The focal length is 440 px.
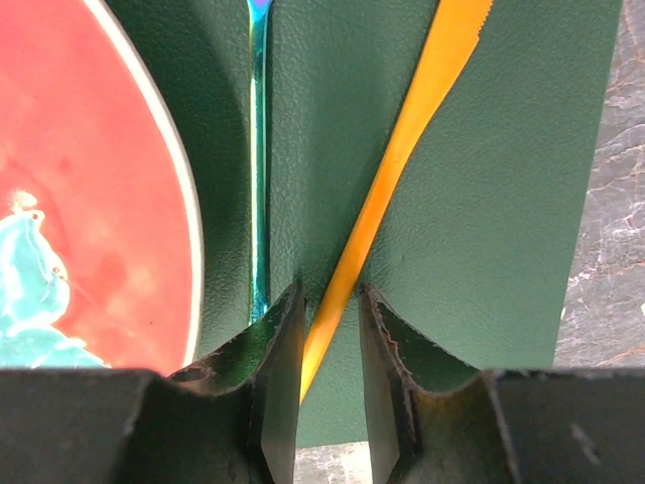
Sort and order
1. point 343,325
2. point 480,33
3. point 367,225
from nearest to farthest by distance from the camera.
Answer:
point 480,33
point 367,225
point 343,325

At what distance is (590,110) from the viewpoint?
5.16 inches

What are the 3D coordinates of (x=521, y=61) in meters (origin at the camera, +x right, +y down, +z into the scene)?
(0.058, -0.053, 0.124)

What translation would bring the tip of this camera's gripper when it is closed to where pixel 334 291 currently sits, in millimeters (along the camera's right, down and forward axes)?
(1, 0, 3)

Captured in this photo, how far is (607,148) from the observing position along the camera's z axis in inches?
5.42

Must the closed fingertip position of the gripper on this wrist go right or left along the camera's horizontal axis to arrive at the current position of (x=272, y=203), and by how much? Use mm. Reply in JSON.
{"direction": "left", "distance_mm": 19}

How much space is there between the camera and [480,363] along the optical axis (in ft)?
0.565

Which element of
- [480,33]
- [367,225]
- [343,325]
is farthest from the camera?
[343,325]

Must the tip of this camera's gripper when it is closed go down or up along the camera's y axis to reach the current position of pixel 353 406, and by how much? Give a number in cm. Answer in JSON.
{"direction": "down", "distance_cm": 5.1}

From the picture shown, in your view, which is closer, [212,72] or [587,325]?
[212,72]

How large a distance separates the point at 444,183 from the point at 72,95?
0.348 feet

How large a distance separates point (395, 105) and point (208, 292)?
8.8 centimetres

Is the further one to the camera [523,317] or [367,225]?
[523,317]

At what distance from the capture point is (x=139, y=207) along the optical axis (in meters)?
0.114

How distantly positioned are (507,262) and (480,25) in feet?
0.258

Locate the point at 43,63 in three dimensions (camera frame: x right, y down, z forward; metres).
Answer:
(-0.064, -0.041, 0.102)

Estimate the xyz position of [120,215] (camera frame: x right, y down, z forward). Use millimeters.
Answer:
(-54, -7, 117)

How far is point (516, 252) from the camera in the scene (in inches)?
5.96

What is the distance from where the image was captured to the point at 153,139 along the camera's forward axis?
0.343 ft

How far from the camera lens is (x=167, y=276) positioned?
0.399 ft

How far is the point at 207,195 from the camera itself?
138 mm

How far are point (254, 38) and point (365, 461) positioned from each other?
17.6 cm

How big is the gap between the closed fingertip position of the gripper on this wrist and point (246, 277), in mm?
30

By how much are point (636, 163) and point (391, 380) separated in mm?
126

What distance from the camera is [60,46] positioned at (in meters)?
0.099

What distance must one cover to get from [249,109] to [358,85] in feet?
0.106

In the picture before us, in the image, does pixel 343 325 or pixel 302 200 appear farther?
pixel 343 325
